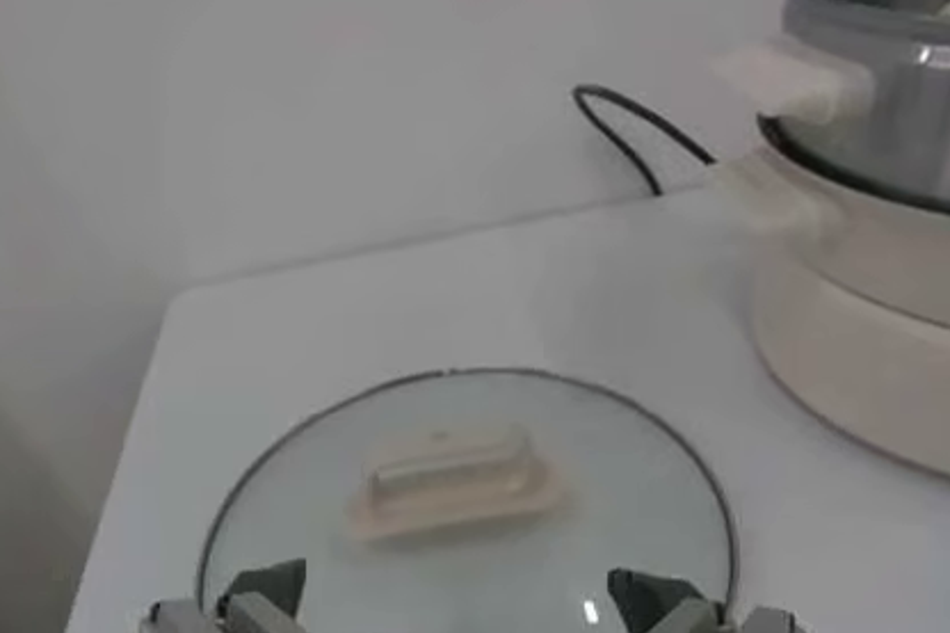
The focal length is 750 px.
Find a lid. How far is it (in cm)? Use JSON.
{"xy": [464, 497], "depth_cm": 38.0}
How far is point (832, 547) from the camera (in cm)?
36.9
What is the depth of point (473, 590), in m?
0.38
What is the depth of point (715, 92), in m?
0.65
